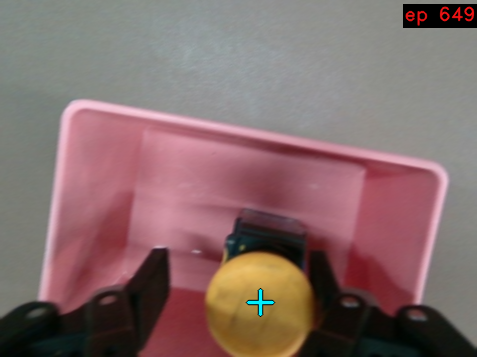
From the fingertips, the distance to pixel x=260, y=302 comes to 4 centimetres.
